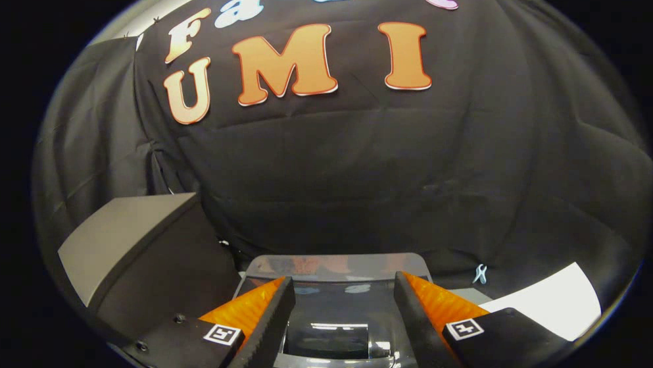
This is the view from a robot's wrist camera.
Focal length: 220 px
- the point at [260, 92] depth (from camera): 73.2cm
- farther from lens, the small pale blue clip at [480, 273] or the point at [175, 167]: the point at [175, 167]
- Euclidean distance the small pale blue clip at [480, 273] to the point at [175, 167]: 183.0cm
